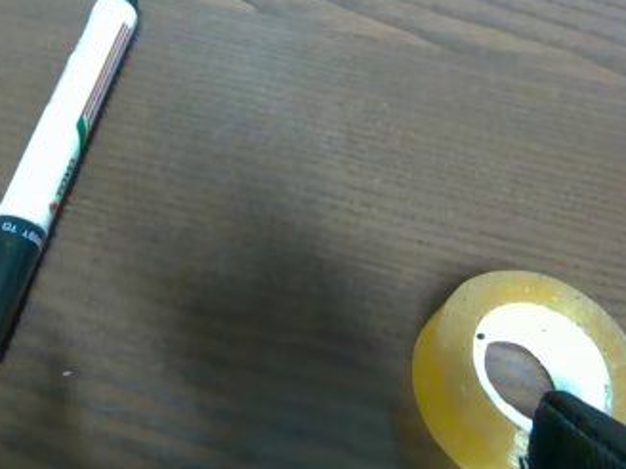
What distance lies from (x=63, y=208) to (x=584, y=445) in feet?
0.490

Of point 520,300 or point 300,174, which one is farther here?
point 300,174

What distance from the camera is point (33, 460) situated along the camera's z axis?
0.146m

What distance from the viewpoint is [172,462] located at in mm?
153

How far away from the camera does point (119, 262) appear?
17.6 cm

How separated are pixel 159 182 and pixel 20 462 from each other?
0.089m

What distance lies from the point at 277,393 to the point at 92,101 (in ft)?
0.355

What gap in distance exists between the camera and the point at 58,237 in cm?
17.6

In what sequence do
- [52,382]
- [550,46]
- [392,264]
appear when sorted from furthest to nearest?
1. [550,46]
2. [392,264]
3. [52,382]

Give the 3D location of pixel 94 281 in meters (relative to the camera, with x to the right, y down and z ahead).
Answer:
(-0.062, 0.013, 0.171)

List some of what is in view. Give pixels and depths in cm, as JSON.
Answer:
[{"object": "marker", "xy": [44, 172], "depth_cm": 17.3}]

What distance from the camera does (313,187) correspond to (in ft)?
0.666

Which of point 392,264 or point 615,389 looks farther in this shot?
point 392,264

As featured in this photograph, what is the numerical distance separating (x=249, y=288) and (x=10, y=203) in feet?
0.237

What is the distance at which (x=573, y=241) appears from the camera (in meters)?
0.212

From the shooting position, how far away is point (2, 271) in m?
0.157

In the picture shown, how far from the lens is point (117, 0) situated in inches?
8.35

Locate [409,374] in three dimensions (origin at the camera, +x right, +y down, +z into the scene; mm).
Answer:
(26, 38, 178)
